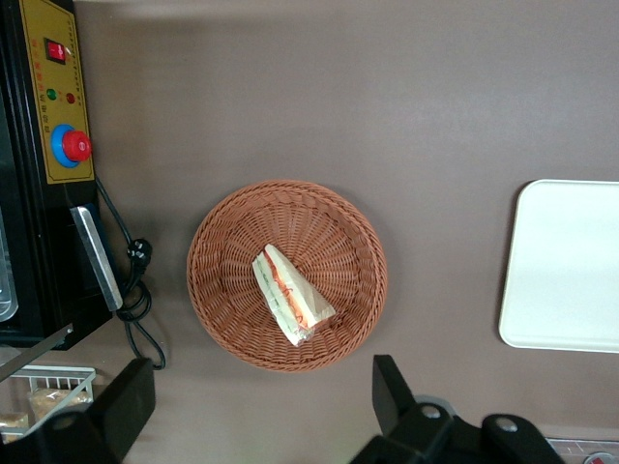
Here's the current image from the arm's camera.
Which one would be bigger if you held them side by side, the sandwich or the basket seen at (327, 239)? the basket
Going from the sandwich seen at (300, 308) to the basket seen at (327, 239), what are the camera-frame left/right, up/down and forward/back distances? 3.8 centimeters to the right, then 9.1 centimeters up, then 7.5 centimeters forward
